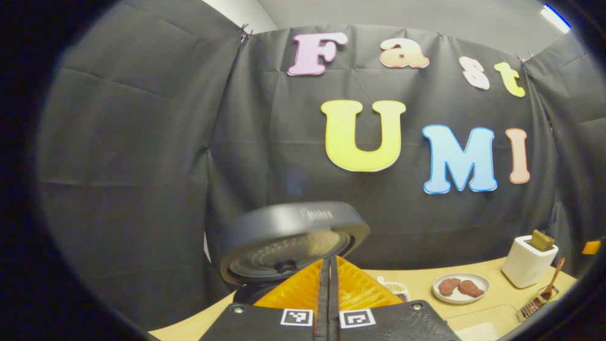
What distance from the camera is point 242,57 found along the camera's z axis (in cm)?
97.0

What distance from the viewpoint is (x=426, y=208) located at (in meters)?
0.657

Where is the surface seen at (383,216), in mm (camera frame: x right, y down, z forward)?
(310, 212, 706)

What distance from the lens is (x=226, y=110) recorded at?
0.914m

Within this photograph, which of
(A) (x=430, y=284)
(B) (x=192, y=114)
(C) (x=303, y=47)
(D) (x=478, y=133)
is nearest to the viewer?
(A) (x=430, y=284)

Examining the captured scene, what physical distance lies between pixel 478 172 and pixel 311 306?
89.5 centimetres

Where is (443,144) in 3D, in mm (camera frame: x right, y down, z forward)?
(573, -118, 649)

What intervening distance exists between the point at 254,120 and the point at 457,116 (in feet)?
3.072

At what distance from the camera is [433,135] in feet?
2.185

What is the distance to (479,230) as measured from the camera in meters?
0.560

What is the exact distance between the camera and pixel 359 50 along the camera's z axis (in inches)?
31.94

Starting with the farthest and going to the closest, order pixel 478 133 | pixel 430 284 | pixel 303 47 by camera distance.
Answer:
pixel 303 47
pixel 478 133
pixel 430 284

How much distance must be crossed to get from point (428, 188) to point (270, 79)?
94.3cm

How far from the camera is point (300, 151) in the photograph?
80.9 cm

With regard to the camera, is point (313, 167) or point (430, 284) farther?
point (313, 167)

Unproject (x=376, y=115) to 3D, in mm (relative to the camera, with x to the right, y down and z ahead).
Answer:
(301, -260, 743)

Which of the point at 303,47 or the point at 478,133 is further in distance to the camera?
the point at 303,47

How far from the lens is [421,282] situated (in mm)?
479

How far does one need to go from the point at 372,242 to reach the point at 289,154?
0.538 meters

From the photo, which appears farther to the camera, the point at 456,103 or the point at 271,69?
the point at 271,69

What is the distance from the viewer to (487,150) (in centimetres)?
57.3

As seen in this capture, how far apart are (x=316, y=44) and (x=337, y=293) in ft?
3.834

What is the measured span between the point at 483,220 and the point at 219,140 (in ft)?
4.276
